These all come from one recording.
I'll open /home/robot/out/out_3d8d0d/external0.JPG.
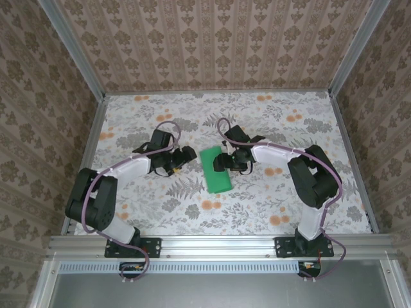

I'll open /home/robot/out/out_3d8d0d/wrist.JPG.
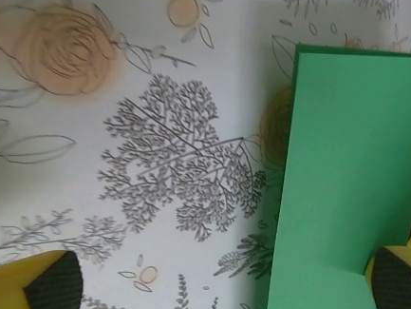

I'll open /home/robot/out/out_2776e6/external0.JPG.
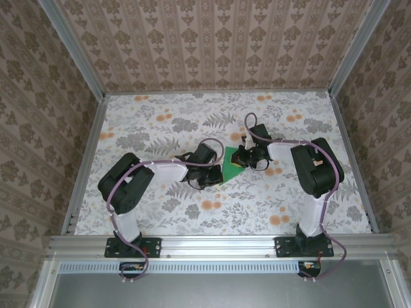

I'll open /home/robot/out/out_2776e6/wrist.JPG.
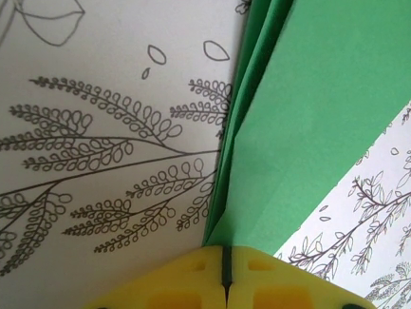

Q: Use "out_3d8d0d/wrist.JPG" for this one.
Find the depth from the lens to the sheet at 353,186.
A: Roughly 16.0 cm from the viewpoint.
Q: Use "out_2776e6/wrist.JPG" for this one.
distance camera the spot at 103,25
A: Roughly 6.1 cm from the viewpoint.
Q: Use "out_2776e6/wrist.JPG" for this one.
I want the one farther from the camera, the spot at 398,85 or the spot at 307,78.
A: The spot at 398,85.
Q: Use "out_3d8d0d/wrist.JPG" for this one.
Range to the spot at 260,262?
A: 19.1 cm from the camera.
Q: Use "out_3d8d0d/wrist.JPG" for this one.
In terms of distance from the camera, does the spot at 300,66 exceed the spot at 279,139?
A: no
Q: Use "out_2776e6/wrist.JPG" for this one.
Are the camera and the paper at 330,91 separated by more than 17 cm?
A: no
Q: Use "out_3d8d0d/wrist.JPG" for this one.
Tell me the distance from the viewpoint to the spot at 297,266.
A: I'd say 16.9 cm.
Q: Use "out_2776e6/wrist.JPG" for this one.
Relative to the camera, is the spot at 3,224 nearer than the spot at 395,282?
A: yes
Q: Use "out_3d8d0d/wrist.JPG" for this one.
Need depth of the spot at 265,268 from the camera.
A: The camera is 19.5 cm from the spot at 265,268.
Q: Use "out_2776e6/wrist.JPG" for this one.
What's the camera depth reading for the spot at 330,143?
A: 10.5 cm, roughly.
